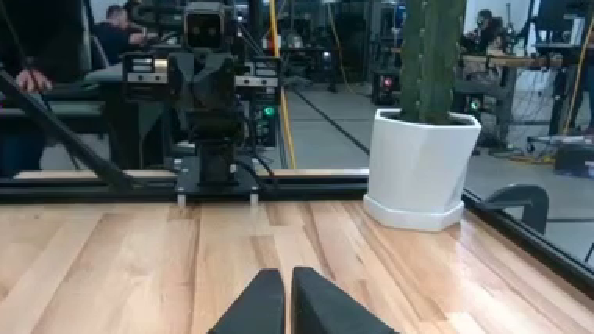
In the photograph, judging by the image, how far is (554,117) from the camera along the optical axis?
506.6cm

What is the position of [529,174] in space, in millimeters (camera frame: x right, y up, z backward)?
(1879, -67, -4363)

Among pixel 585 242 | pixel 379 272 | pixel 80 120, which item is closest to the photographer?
pixel 379 272

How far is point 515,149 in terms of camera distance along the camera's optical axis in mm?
5098

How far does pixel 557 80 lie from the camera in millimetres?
4927

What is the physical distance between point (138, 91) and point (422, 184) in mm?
368

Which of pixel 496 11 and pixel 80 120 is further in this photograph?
pixel 496 11

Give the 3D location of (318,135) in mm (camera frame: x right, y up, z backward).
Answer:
(200, 325, -5347)

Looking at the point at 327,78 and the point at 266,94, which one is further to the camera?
the point at 327,78

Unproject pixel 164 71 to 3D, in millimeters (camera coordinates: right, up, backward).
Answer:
(-155, 111, -583)

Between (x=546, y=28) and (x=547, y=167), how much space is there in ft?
4.160

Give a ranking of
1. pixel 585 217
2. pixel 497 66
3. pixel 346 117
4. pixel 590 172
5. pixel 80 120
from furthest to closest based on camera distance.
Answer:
1. pixel 346 117
2. pixel 497 66
3. pixel 590 172
4. pixel 585 217
5. pixel 80 120

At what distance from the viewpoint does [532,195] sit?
72.9 cm

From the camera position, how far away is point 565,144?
455.0 centimetres

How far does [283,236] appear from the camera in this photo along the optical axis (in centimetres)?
64.2

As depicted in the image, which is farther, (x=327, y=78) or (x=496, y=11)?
(x=327, y=78)

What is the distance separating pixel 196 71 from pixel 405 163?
11.10 inches

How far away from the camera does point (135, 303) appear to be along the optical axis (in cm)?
46.2

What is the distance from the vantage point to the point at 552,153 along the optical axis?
15.820ft

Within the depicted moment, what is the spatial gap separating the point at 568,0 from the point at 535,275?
4816 mm

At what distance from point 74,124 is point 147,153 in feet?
0.658

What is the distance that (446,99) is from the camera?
669mm

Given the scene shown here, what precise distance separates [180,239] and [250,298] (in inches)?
21.76
